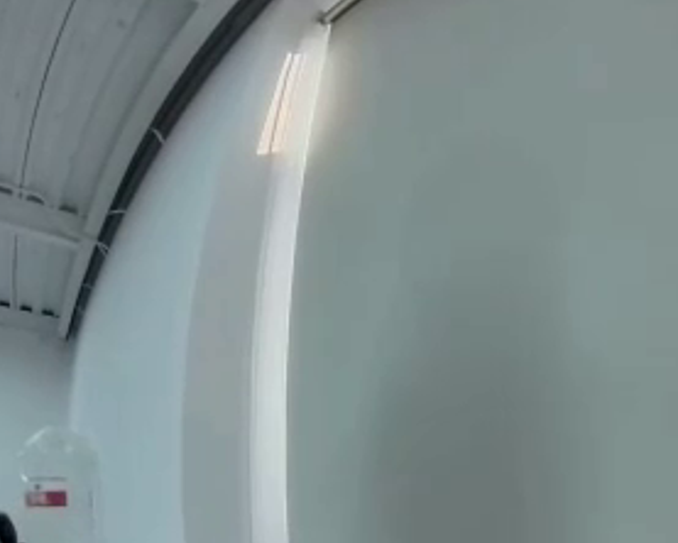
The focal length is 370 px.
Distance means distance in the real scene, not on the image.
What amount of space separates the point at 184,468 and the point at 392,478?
32.5cm

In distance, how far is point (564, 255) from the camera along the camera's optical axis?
1.158 ft

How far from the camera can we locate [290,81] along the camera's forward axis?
103.8 cm

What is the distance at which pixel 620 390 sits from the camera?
0.253 metres

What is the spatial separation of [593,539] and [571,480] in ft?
0.195

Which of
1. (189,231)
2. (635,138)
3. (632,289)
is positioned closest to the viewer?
(632,289)

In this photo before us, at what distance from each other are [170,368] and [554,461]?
27.83 inches

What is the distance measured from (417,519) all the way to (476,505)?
8.2 centimetres

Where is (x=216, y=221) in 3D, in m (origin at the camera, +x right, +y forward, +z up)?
(-0.229, 0.744, 0.098)

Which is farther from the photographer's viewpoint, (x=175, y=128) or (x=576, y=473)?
(x=175, y=128)

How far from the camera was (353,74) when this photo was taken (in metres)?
0.929

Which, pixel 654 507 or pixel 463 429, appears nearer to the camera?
pixel 654 507

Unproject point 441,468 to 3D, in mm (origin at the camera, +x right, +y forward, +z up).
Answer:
(106, 354, -213)

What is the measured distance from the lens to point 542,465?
274 mm

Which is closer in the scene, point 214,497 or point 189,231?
point 214,497

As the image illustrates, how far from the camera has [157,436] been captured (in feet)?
2.238

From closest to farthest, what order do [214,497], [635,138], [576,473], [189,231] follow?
[576,473], [635,138], [214,497], [189,231]

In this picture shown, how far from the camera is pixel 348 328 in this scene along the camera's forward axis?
56.3cm

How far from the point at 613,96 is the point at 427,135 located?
28.8 centimetres

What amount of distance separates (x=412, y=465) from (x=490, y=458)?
106 millimetres

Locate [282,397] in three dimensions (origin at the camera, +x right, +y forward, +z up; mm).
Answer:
(-104, 630, -210)

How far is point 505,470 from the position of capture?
0.299m

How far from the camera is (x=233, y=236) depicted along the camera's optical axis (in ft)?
2.456
